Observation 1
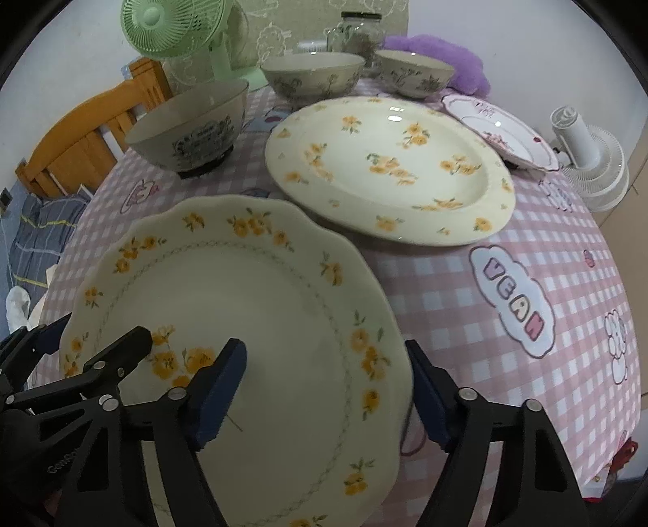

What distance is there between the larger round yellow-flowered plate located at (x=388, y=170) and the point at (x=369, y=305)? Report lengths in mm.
138

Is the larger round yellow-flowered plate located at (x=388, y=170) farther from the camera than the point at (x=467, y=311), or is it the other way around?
larger round yellow-flowered plate located at (x=388, y=170)

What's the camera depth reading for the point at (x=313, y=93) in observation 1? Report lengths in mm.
219

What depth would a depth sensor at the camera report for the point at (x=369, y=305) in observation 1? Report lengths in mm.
108

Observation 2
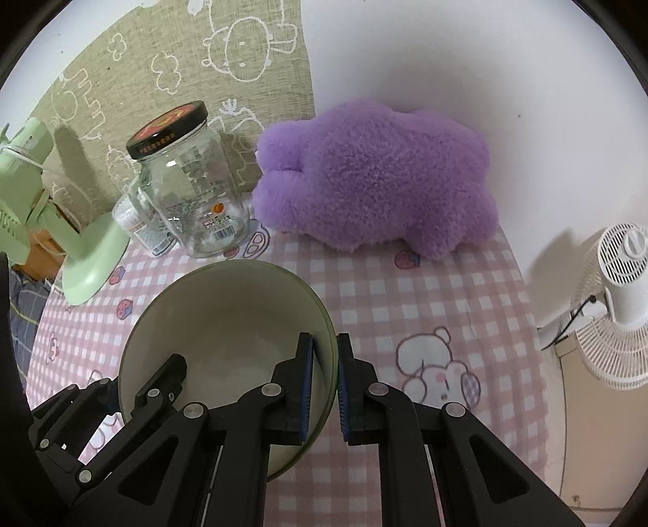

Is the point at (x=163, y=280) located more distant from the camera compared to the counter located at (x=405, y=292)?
yes

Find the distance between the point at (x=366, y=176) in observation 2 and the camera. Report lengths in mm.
170

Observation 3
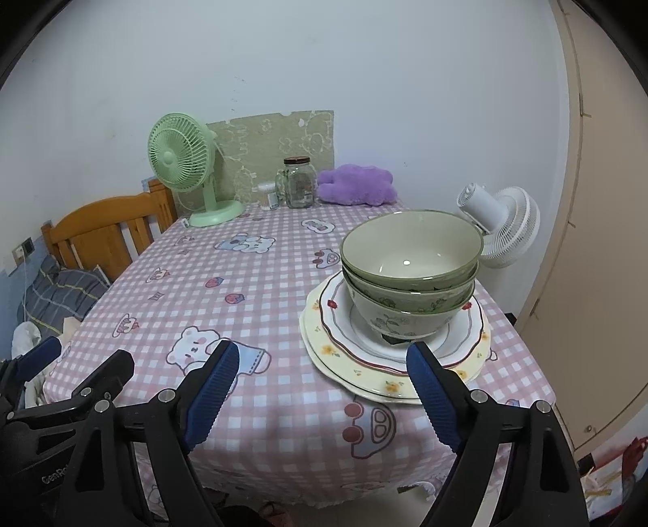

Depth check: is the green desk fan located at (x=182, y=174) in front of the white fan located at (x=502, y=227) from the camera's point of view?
yes

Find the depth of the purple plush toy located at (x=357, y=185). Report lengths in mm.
654

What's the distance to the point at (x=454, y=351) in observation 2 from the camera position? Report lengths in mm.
166

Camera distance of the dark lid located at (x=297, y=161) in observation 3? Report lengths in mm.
604

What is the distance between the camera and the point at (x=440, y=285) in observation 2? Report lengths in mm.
197

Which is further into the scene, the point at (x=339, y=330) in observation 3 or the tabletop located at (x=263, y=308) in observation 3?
tabletop located at (x=263, y=308) in observation 3

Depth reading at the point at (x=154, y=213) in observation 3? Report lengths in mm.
720

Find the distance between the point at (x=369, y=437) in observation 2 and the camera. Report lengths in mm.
65

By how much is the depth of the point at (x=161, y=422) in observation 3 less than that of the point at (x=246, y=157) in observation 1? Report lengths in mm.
164

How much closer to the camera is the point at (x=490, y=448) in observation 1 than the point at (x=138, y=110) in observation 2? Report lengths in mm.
87

